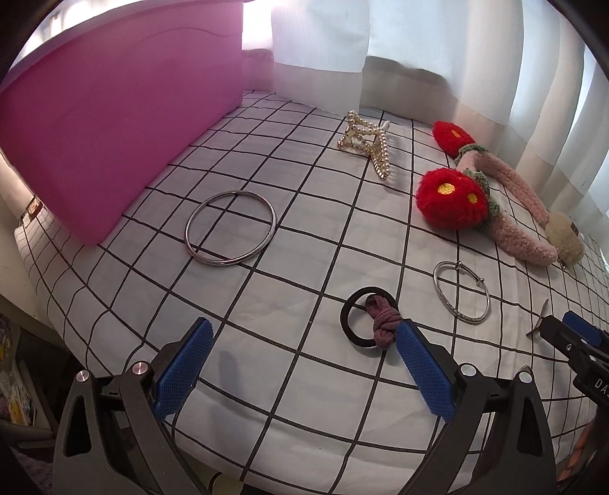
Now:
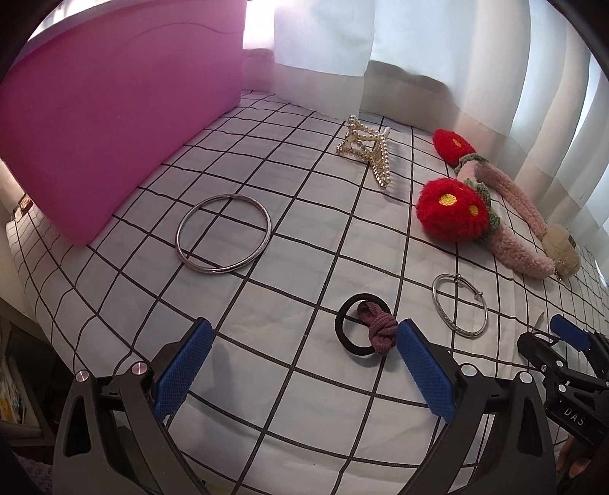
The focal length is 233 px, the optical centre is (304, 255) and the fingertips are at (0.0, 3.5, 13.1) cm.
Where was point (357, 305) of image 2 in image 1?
[365, 298]
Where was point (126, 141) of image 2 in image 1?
[133, 144]
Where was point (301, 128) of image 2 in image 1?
[302, 125]
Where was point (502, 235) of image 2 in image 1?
[502, 222]
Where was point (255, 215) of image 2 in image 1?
[260, 209]
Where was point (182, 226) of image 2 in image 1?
[190, 222]
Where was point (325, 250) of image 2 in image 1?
[328, 241]
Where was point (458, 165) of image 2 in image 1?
[458, 155]
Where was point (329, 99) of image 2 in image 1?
[329, 96]
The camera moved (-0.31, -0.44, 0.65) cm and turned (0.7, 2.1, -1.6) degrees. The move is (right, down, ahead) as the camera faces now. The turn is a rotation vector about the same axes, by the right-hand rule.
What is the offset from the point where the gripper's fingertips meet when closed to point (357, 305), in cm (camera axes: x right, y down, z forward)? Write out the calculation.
Match in image 1: (365, 298)
Lens distortion: small
Corrected for the turn = (365, 298) rotated by (-0.7, -2.1, 1.6) degrees = (355, 302)
Parallax in y = 302 - 305 = -3 px, too small to triangulate
Depth by eye: about 13.4 cm
Right of the camera: about 3.2 cm
Down from the camera: about 3.0 cm
From the fingertips = (right, down, depth) - fingertips = (3.2, 3.0, 13.4) - (0.0, 3.5, 13.1) = (3.2, -0.5, 0.3) cm
Between the fingers? maybe
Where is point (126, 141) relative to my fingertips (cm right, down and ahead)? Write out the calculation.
Match in image 1: (133, 144)
Lens distortion: too large to triangulate
Depth by eye: about 13.9 cm
Right of the camera: about -15.4 cm
Down from the camera: about -9.8 cm
From the fingertips = (right, down, depth) - fingertips = (-15.4, -9.8, 13.9) - (0.0, 3.5, 13.1) = (-15.4, -13.3, 0.8) cm
Between the fingers? no
